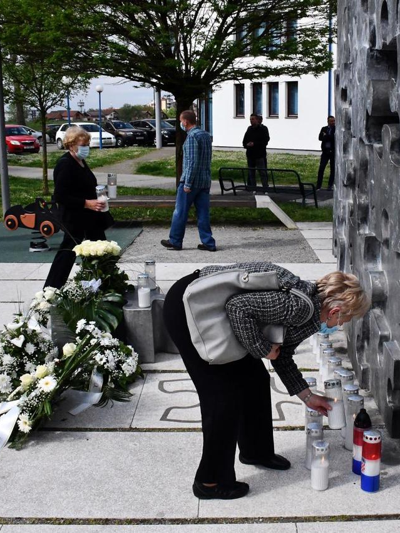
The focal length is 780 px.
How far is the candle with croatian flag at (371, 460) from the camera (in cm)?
404.3
